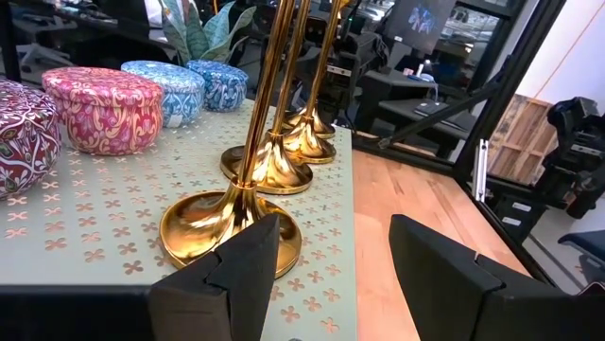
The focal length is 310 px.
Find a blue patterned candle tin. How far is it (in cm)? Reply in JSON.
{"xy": [180, 80], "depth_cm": 24.5}
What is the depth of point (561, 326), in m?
0.042
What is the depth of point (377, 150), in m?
0.779
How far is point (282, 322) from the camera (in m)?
0.121
